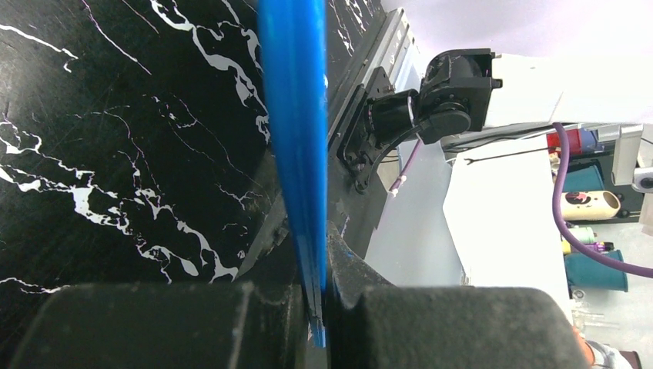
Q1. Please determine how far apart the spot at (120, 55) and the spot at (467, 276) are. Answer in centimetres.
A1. approximately 78.7 centimetres

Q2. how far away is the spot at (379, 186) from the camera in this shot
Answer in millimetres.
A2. approximately 441 millimetres

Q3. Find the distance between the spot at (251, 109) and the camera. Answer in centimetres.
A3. approximately 26.9 centimetres

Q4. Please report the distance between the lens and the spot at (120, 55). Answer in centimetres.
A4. approximately 18.9 centimetres

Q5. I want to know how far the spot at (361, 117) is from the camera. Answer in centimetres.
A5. approximately 40.8 centimetres

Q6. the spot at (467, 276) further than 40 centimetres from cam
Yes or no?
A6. yes

